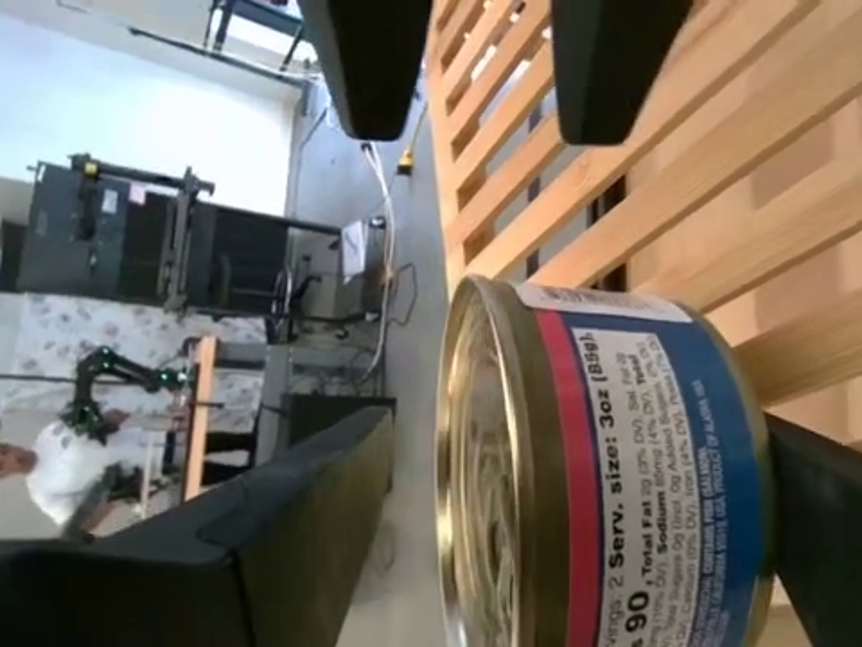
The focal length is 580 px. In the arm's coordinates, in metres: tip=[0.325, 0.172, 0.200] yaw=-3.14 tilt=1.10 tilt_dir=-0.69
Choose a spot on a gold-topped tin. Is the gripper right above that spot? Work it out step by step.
Gold-topped tin: pixel (593, 471)
Spot straight below the gripper: (705, 438)
Gap right in the picture ~ 0.022 m (as if seen from straight overhead; perspective puts the point's pixel left of the landing spot)
Gap up in the picture ~ -0.007 m
Picture right, in the arm's axes = (cos(yaw), sin(yaw)) = (cos(-3.14), sin(-3.14)) = (-1.000, -0.002)
Picture up, in the arm's axes = (-sin(yaw), cos(yaw)) = (0.002, -1.000)
Move = gap right * picture right + gap up * picture up = 0.022 * (-1.000, -0.002) + (-0.007) * (0.002, -1.000) = (-0.022, 0.007) m
Goal = tip + move = (0.325, 0.172) + (-0.022, 0.007) = (0.303, 0.179) m
Distance to move = sqrt((-0.022)**2 + 0.007**2) = 0.023 m
Lined up (within 0.02 m)? 0.023 >= 0.02, so no
